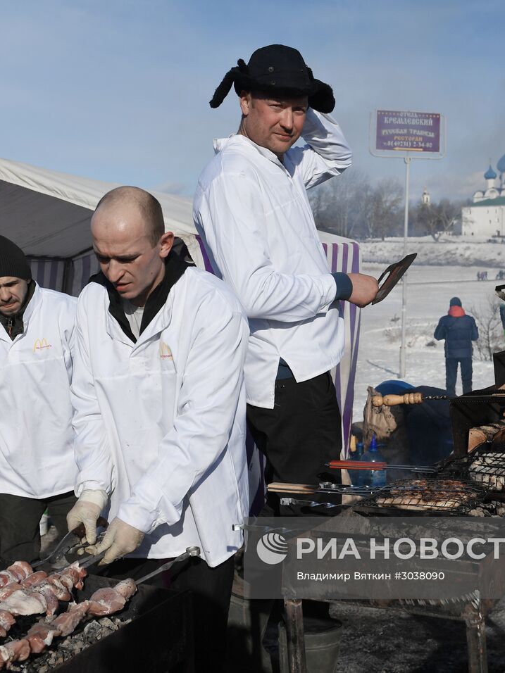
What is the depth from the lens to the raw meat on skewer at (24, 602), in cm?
219.9
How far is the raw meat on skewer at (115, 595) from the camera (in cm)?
224.8
